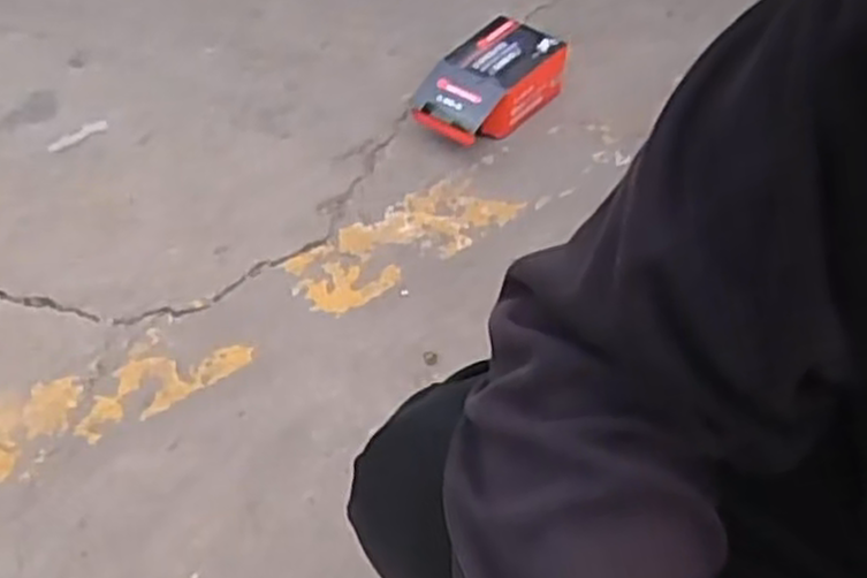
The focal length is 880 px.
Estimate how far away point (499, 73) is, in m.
1.051
